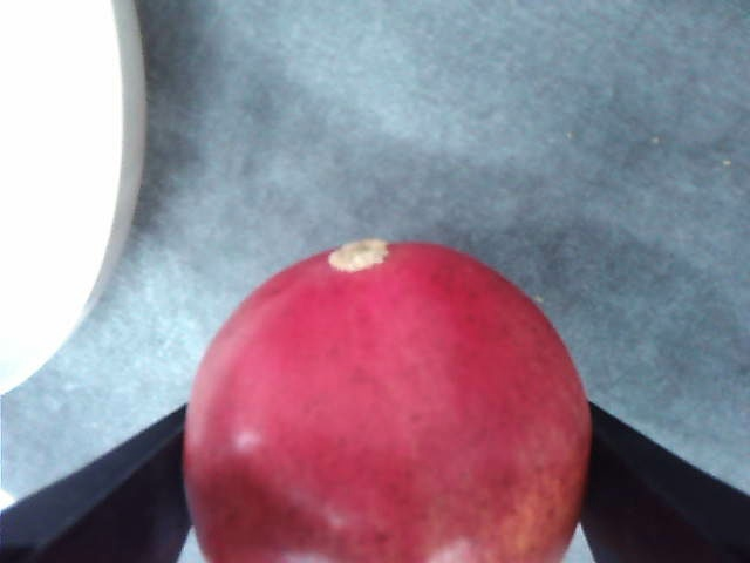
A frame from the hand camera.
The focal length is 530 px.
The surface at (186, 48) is 0.000 metres above the table.
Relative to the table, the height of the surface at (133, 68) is 0.023 metres.
